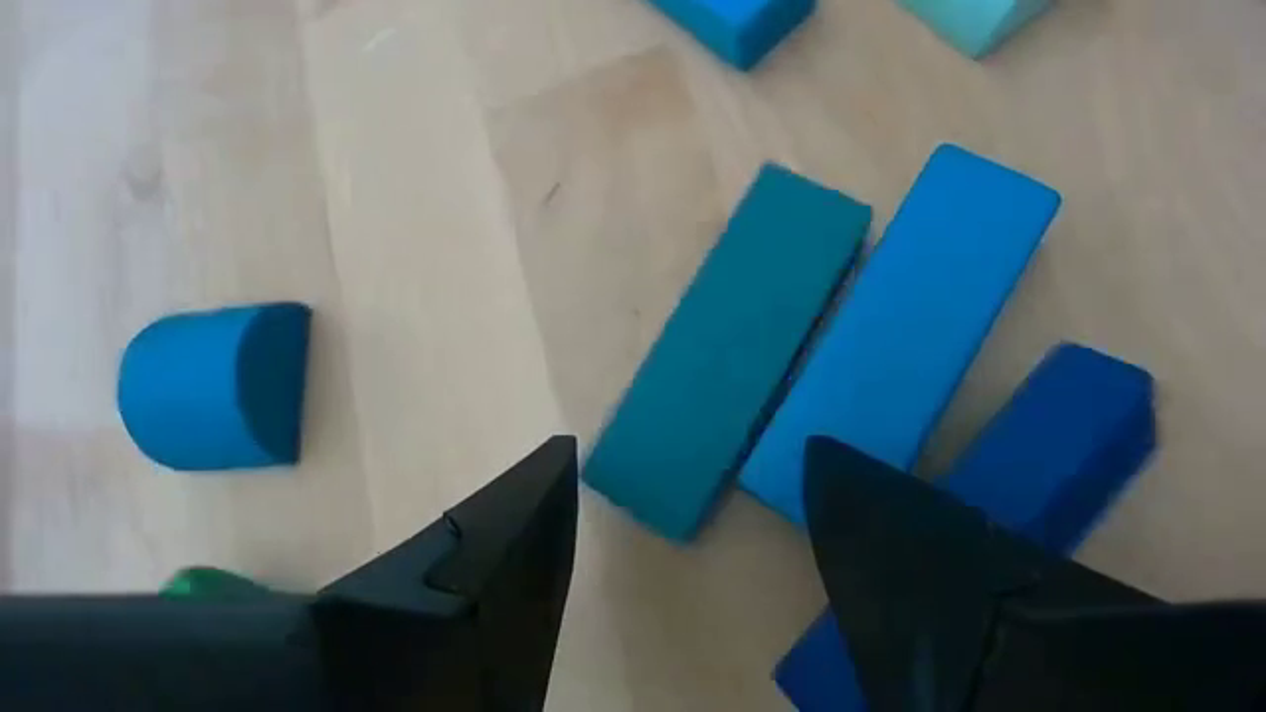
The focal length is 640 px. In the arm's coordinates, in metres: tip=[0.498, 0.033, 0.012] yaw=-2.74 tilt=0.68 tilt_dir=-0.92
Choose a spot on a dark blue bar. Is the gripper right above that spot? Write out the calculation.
Dark blue bar: at (1029, 445)
Spot straight below the gripper: (699, 477)
Gap right in the image ≈ 0.054 m
Gap up in the image ≈ 0.003 m
Image right, in the arm's axes = (cos(yaw), sin(yaw)) = (cos(-2.74), sin(-2.74)) = (-0.920, -0.391)
Image up, in the arm's axes = (-sin(yaw), cos(yaw)) = (0.391, -0.920)
Move = gap right × image right + gap up × image up = 0.054 × (-0.920, -0.391) + 0.003 × (0.391, -0.920) = (-0.049, -0.024) m
Target = tip + move = (0.498, 0.033) + (-0.049, -0.024) = (0.449, 0.009) m
Length of the move = √((-0.049)² + (-0.024)²) = 0.055 m
Lined up (within 0.02 m)? 0.055 ≥ 0.02, so no
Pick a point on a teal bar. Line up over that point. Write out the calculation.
Teal bar: at (723, 386)
Spot straight below the gripper: (699, 477)
Gap right in the image ≈ 0.005 m
Gap up in the image ≈ 0.016 m
Image right, in the arm's axes = (cos(yaw), sin(yaw)) = (cos(-2.74), sin(-2.74)) = (-0.920, -0.391)
Image up, in the arm's axes = (-sin(yaw), cos(yaw)) = (0.391, -0.920)
Move = gap right × image right + gap up × image up = 0.005 × (-0.920, -0.391) + 0.016 × (0.391, -0.920) = (0.002, -0.017) m
Target = tip + move = (0.498, 0.033) + (0.002, -0.017) = (0.500, 0.016) m
Length of the move = √(0.002² + (-0.017)²) = 0.017 m
Lined up before the move (within 0.02 m)? 0.017 < 0.02, so yes
